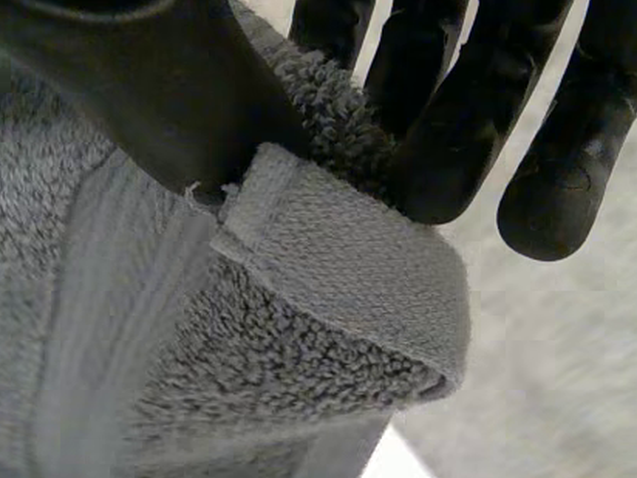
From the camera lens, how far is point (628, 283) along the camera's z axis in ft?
1.95

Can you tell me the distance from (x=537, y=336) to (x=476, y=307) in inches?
2.80

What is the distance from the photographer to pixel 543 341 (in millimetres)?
633

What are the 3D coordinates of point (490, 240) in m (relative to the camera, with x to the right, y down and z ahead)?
(0.189, 0.002, 0.658)

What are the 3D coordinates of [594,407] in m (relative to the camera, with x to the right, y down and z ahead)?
(0.286, 0.175, 0.609)

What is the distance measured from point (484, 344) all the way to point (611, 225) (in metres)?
0.18

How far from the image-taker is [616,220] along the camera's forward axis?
0.60 meters

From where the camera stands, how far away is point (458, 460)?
677 millimetres

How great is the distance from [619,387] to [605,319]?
0.07 metres

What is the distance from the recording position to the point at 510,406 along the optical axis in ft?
2.13

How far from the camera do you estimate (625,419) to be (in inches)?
23.46

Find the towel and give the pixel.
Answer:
(344, 266)

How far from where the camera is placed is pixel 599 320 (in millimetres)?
607

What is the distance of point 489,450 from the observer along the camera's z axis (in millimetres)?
661

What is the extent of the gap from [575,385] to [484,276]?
0.15 metres
